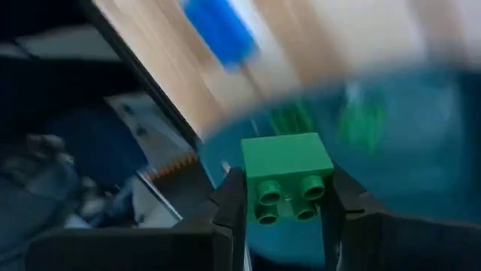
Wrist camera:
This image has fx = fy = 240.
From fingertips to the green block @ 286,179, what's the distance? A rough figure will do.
around 1 inch
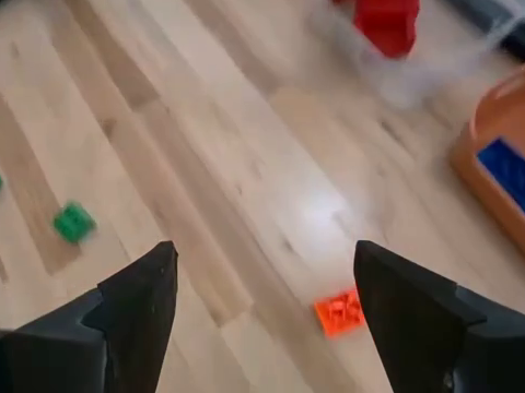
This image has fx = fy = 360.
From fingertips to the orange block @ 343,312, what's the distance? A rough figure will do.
around 9 inches
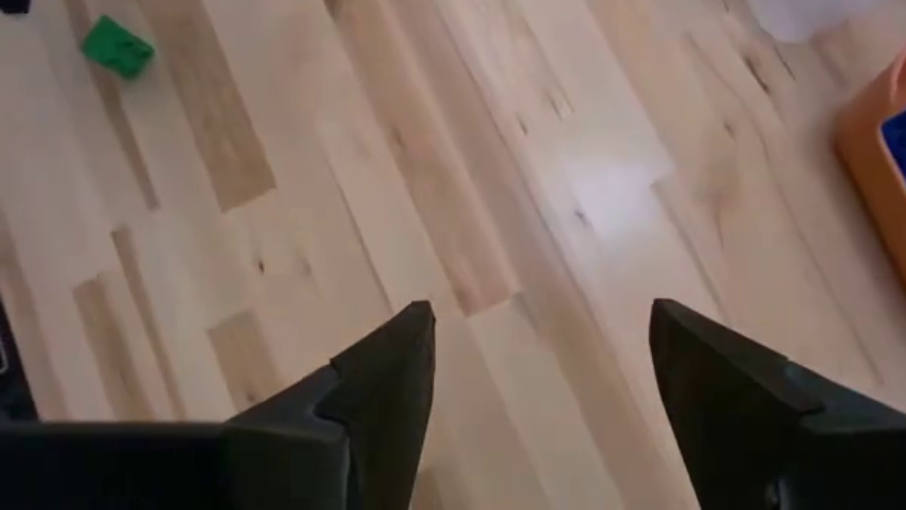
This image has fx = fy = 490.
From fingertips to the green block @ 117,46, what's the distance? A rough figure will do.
around 16 inches
